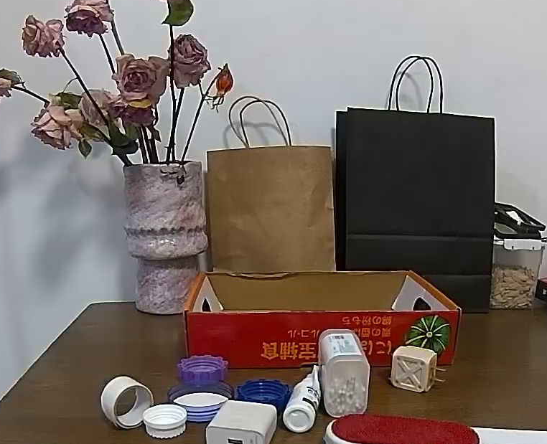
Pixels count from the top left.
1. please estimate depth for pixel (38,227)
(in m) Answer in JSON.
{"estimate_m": 0.918}
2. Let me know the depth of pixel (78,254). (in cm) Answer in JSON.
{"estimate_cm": 92.8}
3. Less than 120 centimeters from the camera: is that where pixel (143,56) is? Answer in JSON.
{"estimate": true}
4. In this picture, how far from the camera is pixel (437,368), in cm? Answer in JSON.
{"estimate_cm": 61.1}
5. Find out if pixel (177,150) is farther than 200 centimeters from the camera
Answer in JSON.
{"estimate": false}
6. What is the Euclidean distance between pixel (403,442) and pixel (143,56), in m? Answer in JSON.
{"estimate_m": 0.764}
